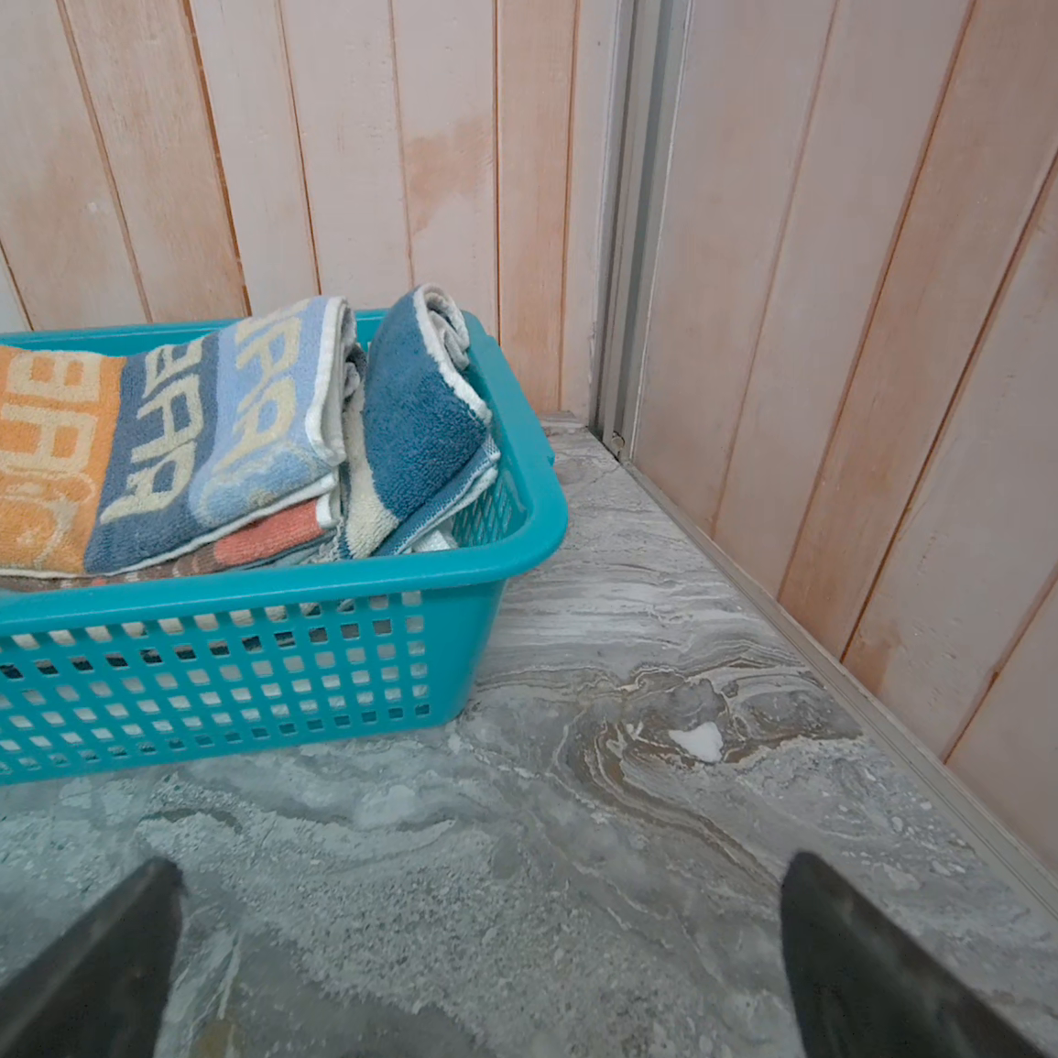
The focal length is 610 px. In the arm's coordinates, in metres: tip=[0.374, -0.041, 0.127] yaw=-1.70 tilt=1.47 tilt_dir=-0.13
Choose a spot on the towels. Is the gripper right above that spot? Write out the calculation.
Towels: pixel (22, 449)
Spot straight below the gripper: below the picture
Gap right in the picture ≈ -0.217 m
Gap up in the picture ≈ 0.222 m
Picture right, in the arm's axes = (cos(yaw), sin(yaw)) = (cos(-1.70), sin(-1.70)) = (-0.129, -0.992)
Picture up, in the arm's axes = (-sin(yaw), cos(yaw)) = (0.992, -0.129)
Move = gap right * picture right + gap up * picture up = -0.217 * (-0.129, -0.992) + 0.222 * (0.992, -0.129) = (0.248, 0.187) m
Goal = tip + move = (0.374, -0.041) + (0.248, 0.187) = (0.622, 0.146) m
Distance to move = sqrt(0.248^2 + 0.187^2) = 0.311 m
Lined up (within 0.02 m)? 0.311 >= 0.02, so no
